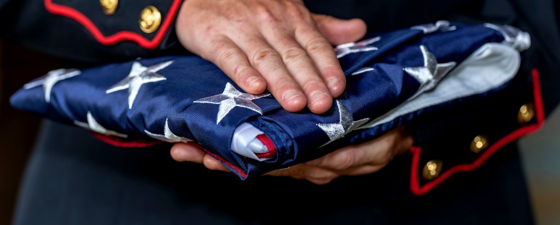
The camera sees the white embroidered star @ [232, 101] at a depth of twenty-eight inches.
